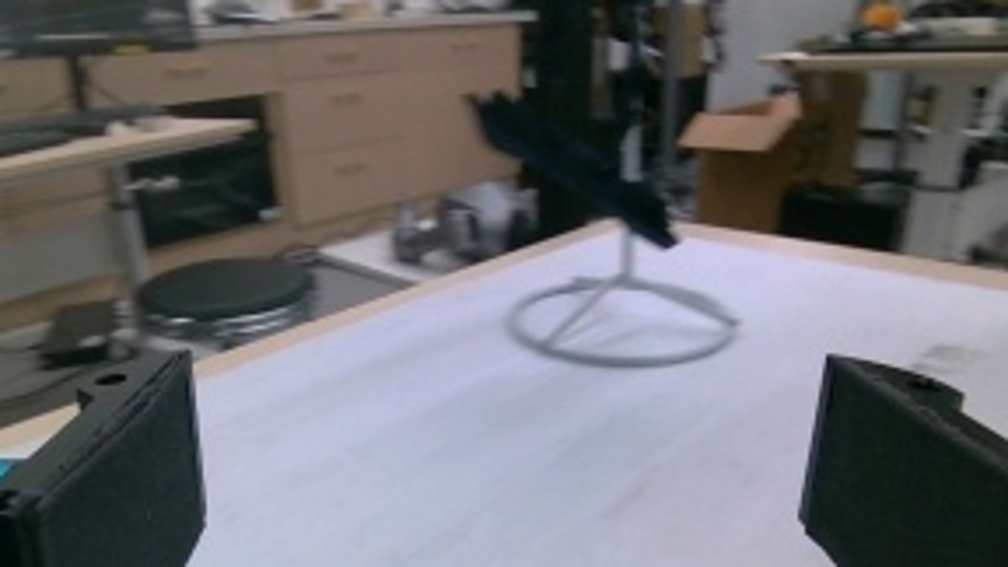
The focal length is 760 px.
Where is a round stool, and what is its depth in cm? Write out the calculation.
Location: (222, 302)
Opposite edges: (138, 304), (313, 304)
Size in the image = 313 - 138 = 175 px
Physical size: about 28.4 cm
Depth = focal length * physical size / size in the image = 760 * 28.4 / 175 = 123.3 cm
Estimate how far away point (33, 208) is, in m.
2.291
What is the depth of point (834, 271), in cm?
54.3
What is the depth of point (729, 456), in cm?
32.9
